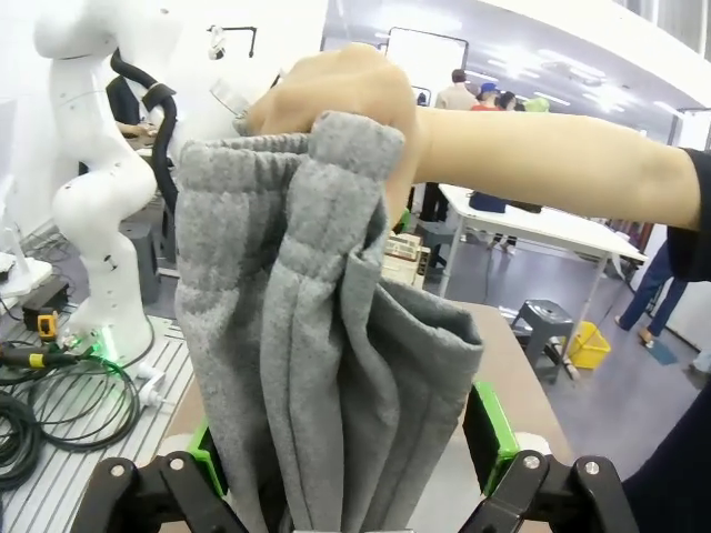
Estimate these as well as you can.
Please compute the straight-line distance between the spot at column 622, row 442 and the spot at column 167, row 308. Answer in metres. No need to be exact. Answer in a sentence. The real-world distance between the spot at column 622, row 442 and the spot at column 167, row 308 is approximately 2.7m.
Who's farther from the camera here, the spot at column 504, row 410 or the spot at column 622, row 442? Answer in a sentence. Of the spot at column 504, row 410 and the spot at column 622, row 442, the one with the larger depth is the spot at column 622, row 442.
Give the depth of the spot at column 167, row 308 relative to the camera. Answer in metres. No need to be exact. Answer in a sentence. From the lens, the spot at column 167, row 308 is about 2.2m away.
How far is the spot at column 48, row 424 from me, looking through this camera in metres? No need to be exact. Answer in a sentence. The depth of the spot at column 48, row 424 is 0.5m.
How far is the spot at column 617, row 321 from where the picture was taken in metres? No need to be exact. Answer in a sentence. From where the picture was taken, the spot at column 617, row 321 is about 3.0m away.
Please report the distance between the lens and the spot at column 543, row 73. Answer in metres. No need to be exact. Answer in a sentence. Looking through the camera, the spot at column 543, row 73 is about 5.1m away.
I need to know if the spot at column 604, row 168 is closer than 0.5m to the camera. Yes.
